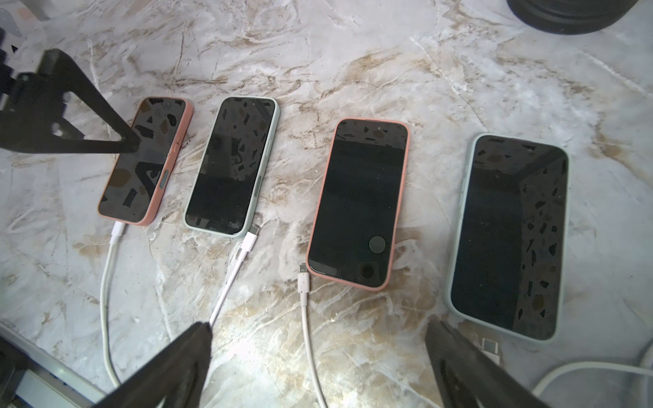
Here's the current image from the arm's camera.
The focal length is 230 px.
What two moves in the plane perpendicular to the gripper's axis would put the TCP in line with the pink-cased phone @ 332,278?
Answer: right: 0.8 centimetres; down: 5.4 centimetres
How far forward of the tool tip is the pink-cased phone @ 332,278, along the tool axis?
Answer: 8.6 centimetres
